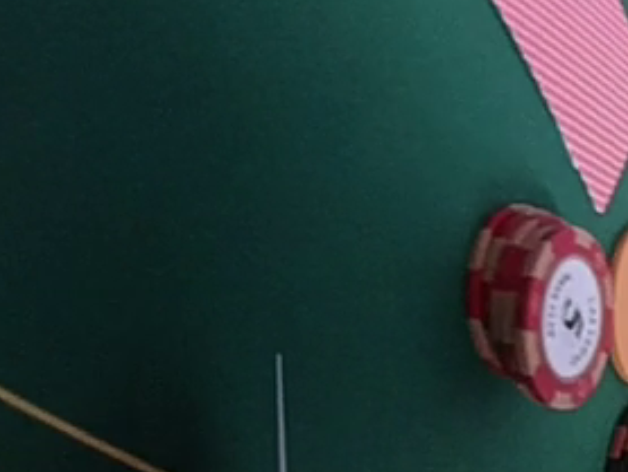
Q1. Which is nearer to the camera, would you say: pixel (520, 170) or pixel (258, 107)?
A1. pixel (258, 107)

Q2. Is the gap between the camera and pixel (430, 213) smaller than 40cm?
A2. yes

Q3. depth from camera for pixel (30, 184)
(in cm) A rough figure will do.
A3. 10

